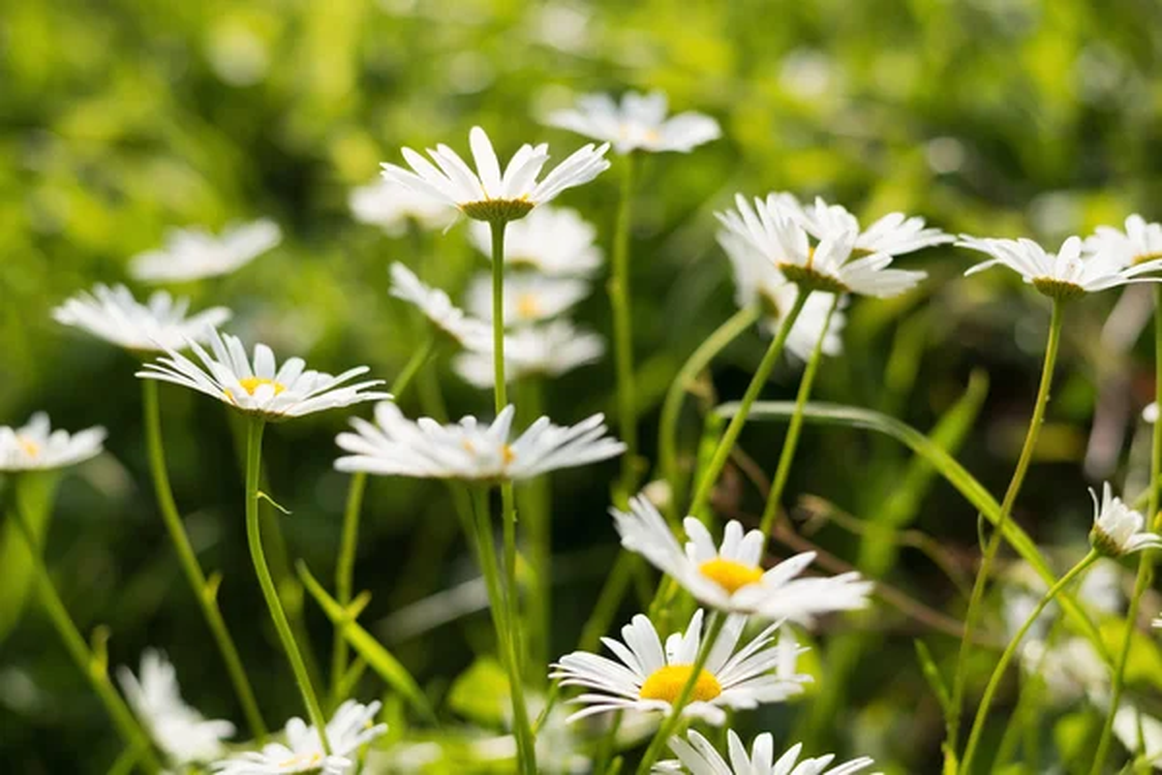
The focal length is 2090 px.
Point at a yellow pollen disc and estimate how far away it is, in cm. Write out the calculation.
Pixel: (674, 684)
Edge pixels: (642, 684), (721, 686)
Span in the image = √((721 - 642)² + (686 - 684)²) = 79 px
True span ≈ 1.5 cm
Distance from the camera = focal length × true span / span in the image = 2090 × 1.5 / 79 = 39.7 cm
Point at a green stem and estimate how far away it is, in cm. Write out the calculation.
Pixel: (1004, 522)
Edge pixels: (949, 750), (1062, 301)
Span in the image = √((1062 - 949)² + (750 - 301)²) = 463 px
True span ≈ 9.5 cm
Distance from the camera = focal length × true span / span in the image = 2090 × 9.5 / 463 = 42.9 cm
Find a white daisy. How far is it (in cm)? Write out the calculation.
Pixel: (471, 446)
Edge pixels: (339, 446), (622, 446)
Span in the image = 622 - 339 = 283 px
True span ≈ 4.8 cm
Distance from the camera = focal length × true span / span in the image = 2090 × 4.8 / 283 = 35.4 cm
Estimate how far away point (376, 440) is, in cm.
36.0
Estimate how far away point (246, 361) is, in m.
0.41
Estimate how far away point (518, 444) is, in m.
0.36
